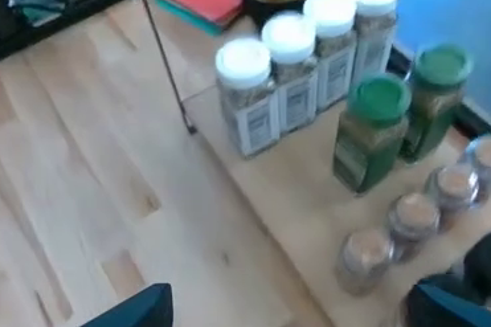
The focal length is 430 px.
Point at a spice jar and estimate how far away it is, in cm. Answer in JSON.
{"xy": [242, 58], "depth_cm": 34.4}
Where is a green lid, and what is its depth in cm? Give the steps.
Location: (379, 102)
Edge pixels: (350, 98), (410, 98)
Span in the image = 410 − 350 = 60 px
Physical span ≈ 4.4 cm
Depth = focal length × physical span ÷ span in the image = 430 × 4.4 ÷ 60 = 31.5 cm
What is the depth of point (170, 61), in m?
0.56
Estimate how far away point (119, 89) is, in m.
0.55
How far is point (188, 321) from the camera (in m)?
0.41
